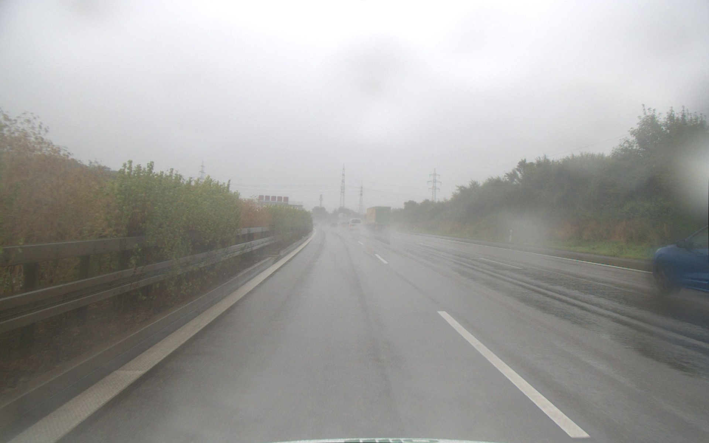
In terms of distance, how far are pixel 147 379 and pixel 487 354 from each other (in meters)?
3.69

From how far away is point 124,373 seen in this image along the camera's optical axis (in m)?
5.89

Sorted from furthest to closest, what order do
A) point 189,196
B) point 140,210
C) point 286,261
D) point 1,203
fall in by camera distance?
point 286,261 > point 189,196 > point 140,210 > point 1,203

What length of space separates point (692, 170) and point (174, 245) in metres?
32.9

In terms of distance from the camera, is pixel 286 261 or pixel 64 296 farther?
pixel 286 261

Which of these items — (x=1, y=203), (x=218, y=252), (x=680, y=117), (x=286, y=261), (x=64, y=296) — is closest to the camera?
(x=1, y=203)

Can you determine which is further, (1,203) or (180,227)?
(180,227)

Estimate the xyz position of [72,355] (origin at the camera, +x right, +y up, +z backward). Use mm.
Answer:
(-2855, -1300, -5907)

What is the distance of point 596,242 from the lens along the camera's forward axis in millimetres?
38732

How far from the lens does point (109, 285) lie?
790 centimetres

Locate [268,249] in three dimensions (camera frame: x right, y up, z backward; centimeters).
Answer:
(-415, -135, -2688)

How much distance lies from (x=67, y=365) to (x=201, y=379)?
4.18 ft

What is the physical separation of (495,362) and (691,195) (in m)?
32.8

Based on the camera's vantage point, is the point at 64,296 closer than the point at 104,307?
Yes

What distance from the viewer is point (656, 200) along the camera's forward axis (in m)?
36.9

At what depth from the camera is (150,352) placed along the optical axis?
6.73 m

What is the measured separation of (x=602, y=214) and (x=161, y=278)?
125 feet

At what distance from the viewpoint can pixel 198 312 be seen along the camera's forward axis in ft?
31.3

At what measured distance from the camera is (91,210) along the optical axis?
920 centimetres

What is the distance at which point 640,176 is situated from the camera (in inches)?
1556

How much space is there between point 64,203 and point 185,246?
12.8 ft

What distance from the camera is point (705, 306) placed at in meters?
11.2

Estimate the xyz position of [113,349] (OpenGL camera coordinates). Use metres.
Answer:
(-2.66, -1.35, -6.43)
